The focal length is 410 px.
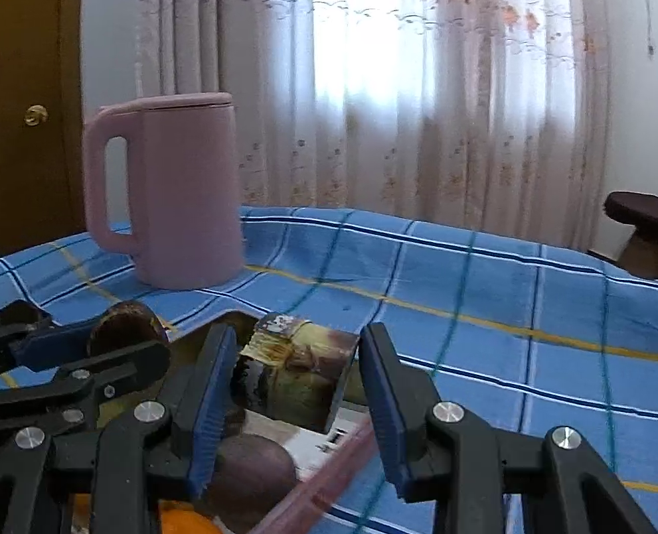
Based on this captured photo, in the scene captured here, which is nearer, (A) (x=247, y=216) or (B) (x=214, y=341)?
(B) (x=214, y=341)

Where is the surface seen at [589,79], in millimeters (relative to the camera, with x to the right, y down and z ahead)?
(1444, -963, 1708)

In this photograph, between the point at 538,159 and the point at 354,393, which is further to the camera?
the point at 538,159

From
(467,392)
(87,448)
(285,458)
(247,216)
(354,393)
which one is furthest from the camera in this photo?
(247,216)

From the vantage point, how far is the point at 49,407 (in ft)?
0.332

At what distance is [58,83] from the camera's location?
0.813 meters

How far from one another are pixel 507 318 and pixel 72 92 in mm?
1093

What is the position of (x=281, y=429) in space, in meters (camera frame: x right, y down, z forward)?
(-0.030, 0.111, 0.260)

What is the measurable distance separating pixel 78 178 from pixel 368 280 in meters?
0.916

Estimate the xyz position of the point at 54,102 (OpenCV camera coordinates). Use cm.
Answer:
(-71.8, -42.1, 82.6)

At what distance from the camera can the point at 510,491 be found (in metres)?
0.070

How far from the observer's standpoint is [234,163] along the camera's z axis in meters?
0.443

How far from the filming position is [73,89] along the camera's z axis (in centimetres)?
84.3

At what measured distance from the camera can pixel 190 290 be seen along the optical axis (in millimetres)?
441

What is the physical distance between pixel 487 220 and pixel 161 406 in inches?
67.59

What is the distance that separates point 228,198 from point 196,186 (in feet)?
0.145

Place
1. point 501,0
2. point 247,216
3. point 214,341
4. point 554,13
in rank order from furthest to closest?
point 554,13 → point 501,0 → point 247,216 → point 214,341

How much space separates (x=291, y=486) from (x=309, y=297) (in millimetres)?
261

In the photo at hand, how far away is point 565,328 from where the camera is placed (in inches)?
13.44

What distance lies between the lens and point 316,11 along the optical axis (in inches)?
38.87

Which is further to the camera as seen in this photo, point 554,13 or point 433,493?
point 554,13

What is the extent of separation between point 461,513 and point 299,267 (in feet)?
1.425

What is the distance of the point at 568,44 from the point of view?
1.572 m
